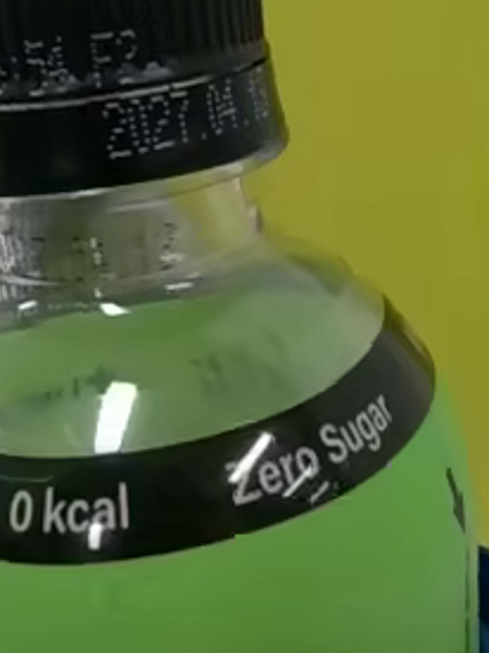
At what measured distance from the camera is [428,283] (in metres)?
0.237

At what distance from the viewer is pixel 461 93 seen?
0.689 ft

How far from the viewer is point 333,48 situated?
0.215 metres

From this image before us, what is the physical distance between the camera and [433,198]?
0.225 m

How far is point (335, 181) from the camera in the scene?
234 mm

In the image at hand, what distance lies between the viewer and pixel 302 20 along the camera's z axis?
0.216 metres

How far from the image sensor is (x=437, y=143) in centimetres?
21.7

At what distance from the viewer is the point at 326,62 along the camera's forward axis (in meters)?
0.218

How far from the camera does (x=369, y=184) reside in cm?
23.0
